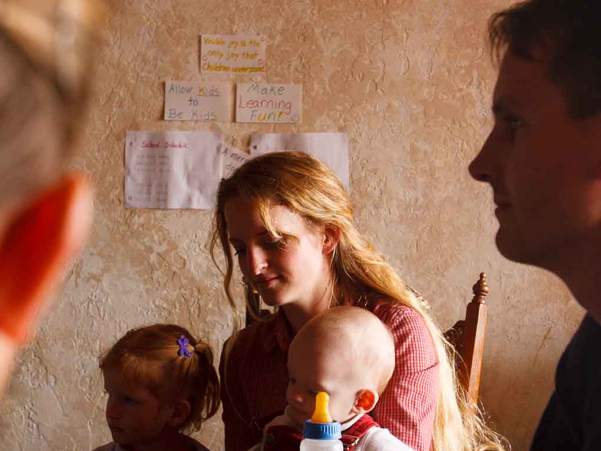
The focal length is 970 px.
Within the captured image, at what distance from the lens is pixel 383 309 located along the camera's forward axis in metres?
2.03

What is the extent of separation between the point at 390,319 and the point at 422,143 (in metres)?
1.21

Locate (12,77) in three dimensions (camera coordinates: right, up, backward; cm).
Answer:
(-9, 5, -32)

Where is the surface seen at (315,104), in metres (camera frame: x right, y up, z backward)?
(0.05, 0.38, -3.07)

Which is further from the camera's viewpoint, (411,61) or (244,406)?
(411,61)

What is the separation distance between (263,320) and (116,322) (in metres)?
0.94

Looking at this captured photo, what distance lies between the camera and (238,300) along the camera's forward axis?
302 centimetres

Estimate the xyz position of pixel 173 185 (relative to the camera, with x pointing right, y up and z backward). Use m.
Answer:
(-0.40, 0.12, -3.07)

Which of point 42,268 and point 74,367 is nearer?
point 42,268

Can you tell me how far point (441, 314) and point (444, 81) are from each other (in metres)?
0.74

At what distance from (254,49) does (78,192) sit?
2752 millimetres

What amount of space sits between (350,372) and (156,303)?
4.65 ft

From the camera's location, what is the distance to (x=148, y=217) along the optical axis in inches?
121

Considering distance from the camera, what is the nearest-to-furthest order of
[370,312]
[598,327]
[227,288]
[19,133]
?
[19,133] → [598,327] → [370,312] → [227,288]

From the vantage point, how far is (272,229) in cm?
203

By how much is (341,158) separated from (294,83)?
277 millimetres

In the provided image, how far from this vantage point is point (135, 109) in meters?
3.08

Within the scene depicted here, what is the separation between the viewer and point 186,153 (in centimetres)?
307

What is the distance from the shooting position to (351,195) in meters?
3.07

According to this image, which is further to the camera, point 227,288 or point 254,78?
point 254,78

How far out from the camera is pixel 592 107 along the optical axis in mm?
1041

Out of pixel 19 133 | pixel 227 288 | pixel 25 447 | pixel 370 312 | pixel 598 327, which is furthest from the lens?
pixel 25 447

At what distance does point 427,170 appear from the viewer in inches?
121
